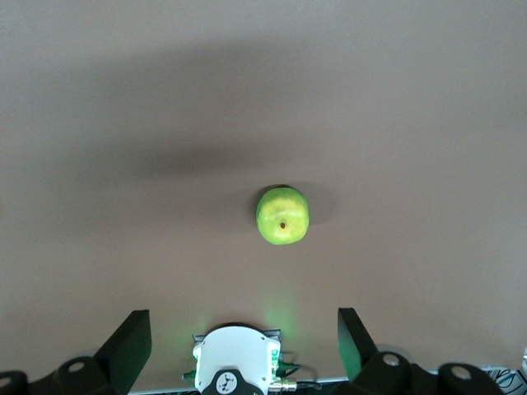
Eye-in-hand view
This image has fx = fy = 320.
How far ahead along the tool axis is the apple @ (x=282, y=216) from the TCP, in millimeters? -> 276 mm
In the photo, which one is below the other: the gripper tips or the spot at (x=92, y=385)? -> the spot at (x=92, y=385)
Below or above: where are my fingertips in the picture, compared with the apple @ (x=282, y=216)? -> below
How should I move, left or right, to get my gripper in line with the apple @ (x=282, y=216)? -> right
